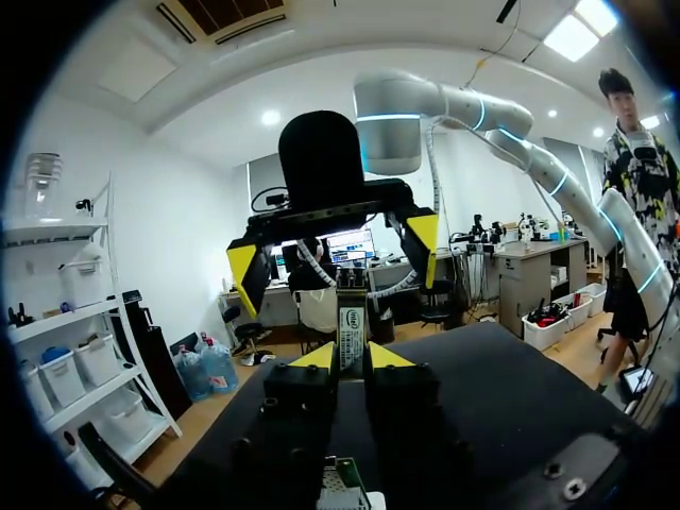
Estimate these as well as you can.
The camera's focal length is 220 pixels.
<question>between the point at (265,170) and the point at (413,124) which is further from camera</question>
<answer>The point at (265,170)</answer>
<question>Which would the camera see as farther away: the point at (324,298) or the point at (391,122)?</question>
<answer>The point at (324,298)</answer>
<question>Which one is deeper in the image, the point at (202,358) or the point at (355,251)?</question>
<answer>The point at (355,251)</answer>
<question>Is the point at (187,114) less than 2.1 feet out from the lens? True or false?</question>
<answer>False</answer>
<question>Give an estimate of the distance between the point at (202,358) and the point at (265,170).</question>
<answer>8.7 feet</answer>
